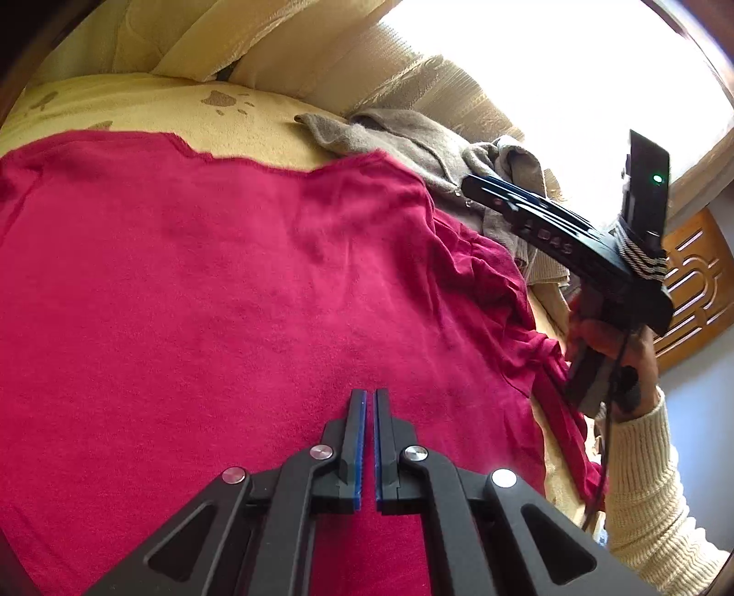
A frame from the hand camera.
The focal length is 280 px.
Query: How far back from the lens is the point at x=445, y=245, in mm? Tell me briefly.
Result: The z-distance from the camera to the point at x=445, y=245 is 217 mm.
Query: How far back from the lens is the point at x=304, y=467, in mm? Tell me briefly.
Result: The z-distance from the camera to the point at x=304, y=467 is 69 mm.
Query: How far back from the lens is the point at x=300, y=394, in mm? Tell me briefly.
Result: The z-distance from the camera to the point at x=300, y=394 is 113 mm.
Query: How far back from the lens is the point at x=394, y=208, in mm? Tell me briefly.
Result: The z-distance from the camera to the point at x=394, y=208 is 197 mm.
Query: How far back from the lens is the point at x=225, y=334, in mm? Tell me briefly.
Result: The z-distance from the camera to the point at x=225, y=334 is 105 mm.
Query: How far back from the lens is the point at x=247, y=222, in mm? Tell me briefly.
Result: The z-distance from the camera to the point at x=247, y=222 is 138 mm.
